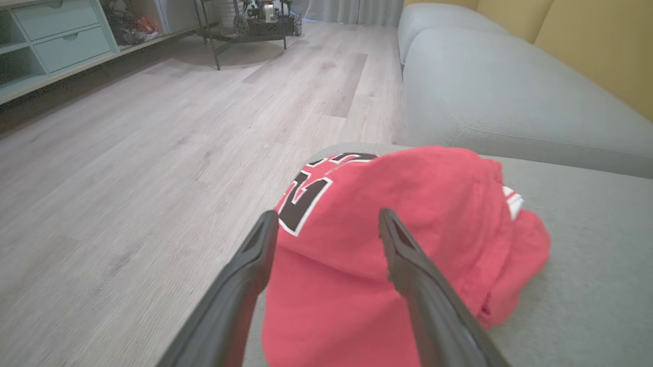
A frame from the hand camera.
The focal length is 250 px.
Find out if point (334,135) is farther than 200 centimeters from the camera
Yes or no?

no

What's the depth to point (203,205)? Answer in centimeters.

Looks like 80.4 centimeters.

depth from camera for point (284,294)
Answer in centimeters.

Depth: 17.6 centimeters.

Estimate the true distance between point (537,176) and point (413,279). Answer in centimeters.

Somewhere around 37.7 centimeters.

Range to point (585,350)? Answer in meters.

I'd estimate 0.183 meters.

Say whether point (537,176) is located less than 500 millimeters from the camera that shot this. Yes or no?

yes

